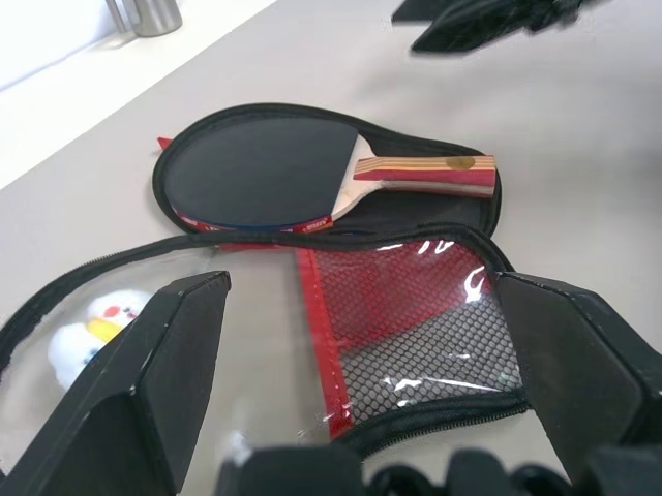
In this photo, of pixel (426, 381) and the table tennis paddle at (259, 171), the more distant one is the table tennis paddle at (259, 171).
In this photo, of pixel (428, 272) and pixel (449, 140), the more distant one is pixel (449, 140).
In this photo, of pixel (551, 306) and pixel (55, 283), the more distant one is pixel (55, 283).
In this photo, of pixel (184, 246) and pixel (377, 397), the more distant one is pixel (184, 246).
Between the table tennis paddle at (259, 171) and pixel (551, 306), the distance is 26 cm.
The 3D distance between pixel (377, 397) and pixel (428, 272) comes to 8 cm.
